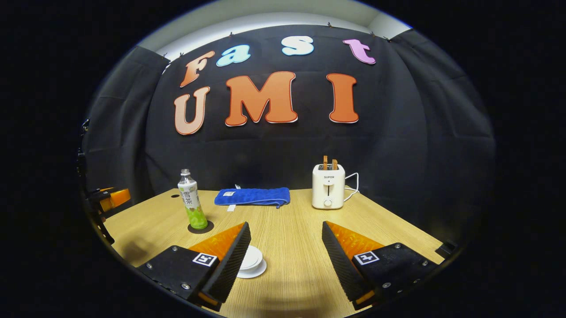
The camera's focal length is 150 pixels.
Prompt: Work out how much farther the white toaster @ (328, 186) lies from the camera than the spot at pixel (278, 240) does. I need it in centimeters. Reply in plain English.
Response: About 17 cm further away.

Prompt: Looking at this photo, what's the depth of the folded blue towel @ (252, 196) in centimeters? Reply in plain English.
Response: 63 cm or so.

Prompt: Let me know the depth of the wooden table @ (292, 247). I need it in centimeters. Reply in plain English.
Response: It's 31 cm away.

